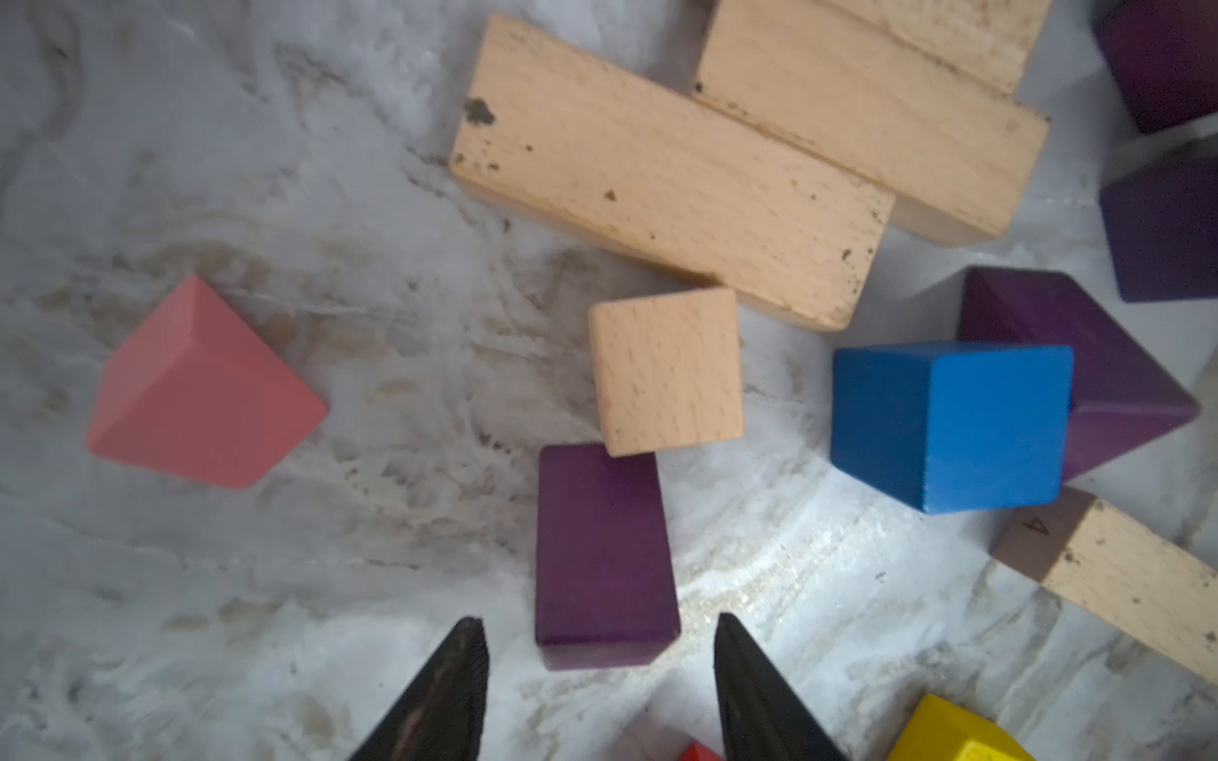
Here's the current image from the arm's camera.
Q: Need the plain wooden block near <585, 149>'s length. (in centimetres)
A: about 8.4 cm
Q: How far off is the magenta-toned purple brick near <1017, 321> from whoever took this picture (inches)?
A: about 3.7 in
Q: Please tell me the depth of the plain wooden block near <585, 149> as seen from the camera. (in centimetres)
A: about 8.0 cm
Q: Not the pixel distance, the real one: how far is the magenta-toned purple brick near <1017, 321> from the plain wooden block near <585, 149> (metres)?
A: about 0.099 m
